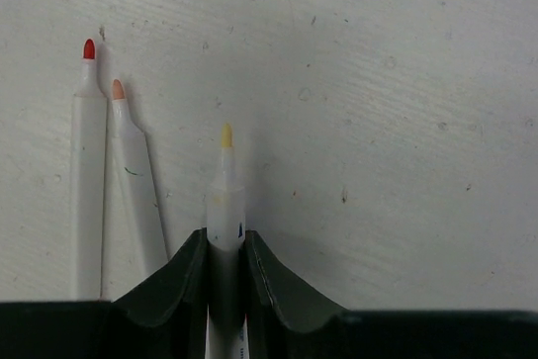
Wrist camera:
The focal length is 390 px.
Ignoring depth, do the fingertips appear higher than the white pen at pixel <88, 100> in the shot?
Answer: No.
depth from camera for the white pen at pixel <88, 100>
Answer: Approx. 141 millimeters.
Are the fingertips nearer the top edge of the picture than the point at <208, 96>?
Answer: No.
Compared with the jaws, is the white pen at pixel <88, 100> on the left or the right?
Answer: Left.
